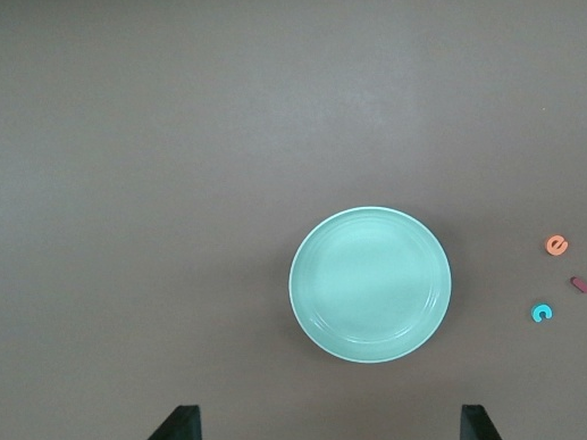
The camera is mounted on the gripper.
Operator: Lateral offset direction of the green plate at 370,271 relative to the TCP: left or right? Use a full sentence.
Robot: Relative to my fingers, the green plate at 370,271 is on my right.
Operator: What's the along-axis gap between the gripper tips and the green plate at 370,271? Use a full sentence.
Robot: The gripper's remaining advance to be level with the green plate at 370,271 is 39.3cm.
